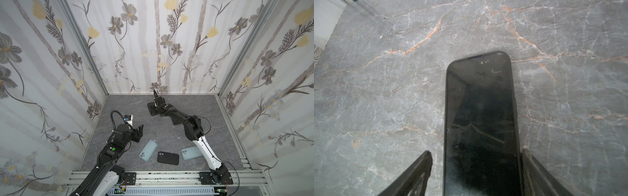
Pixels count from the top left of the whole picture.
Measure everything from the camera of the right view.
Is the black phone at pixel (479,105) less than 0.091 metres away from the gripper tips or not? yes
